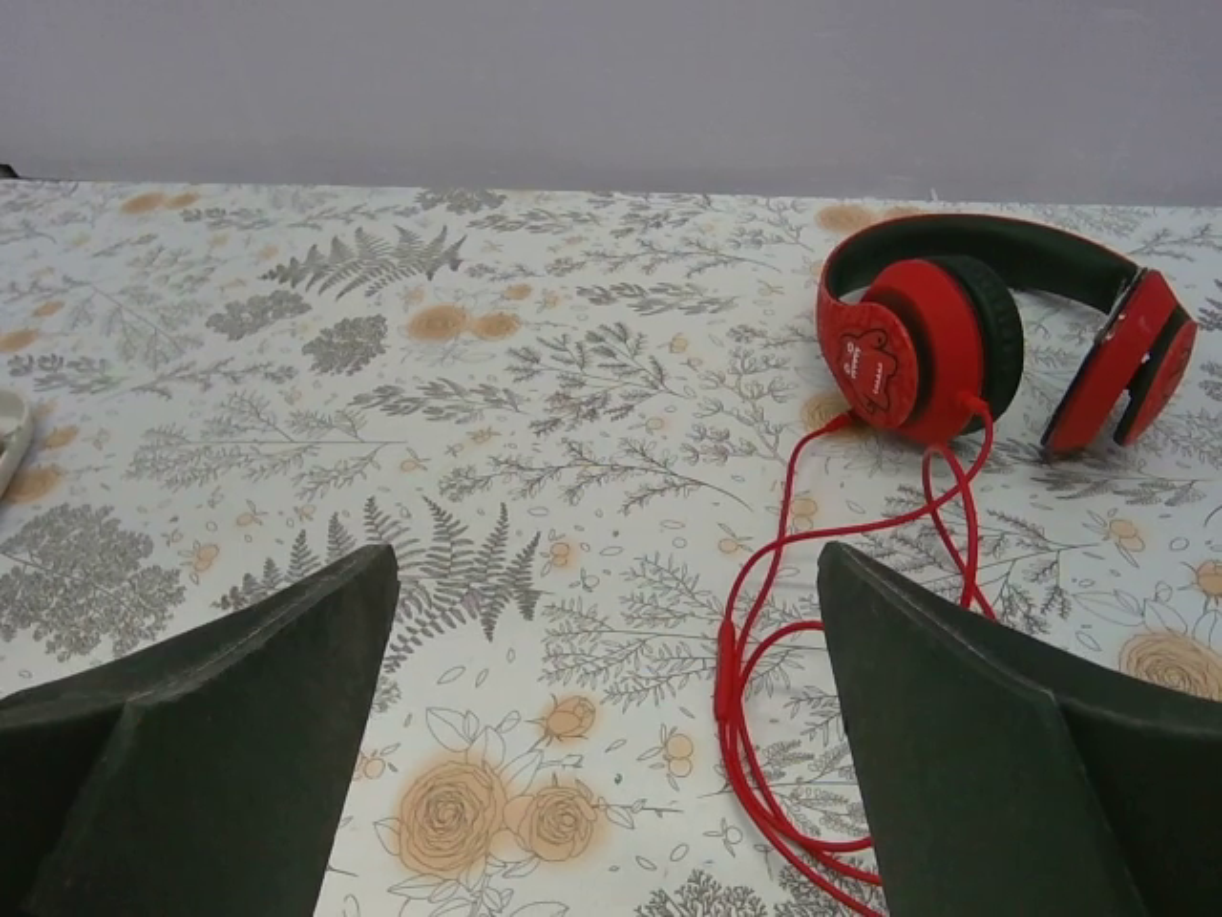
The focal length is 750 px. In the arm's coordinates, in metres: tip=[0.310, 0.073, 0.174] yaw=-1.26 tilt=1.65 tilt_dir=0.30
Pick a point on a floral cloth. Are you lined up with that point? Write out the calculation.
Floral cloth: at (545, 392)
Going straight down, the gripper lands at: (660, 842)
Gap right in the image: about -0.057 m
Gap up in the image: about 0.245 m
Image right, in the arm's axes = (cos(yaw), sin(yaw)) = (cos(-1.26), sin(-1.26)) = (0.306, -0.952)
Image up, in the arm's axes = (-sin(yaw), cos(yaw)) = (0.952, 0.306)
Move = gap right * image right + gap up * image up = -0.057 * (0.306, -0.952) + 0.245 * (0.952, 0.306) = (0.216, 0.129) m
Target = tip + move = (0.310, 0.073) + (0.216, 0.129) = (0.526, 0.202) m
Length of the move = sqrt(0.216^2 + 0.129^2) = 0.252 m
Lined up (within 0.02 m)? 0.252 >= 0.02, so no
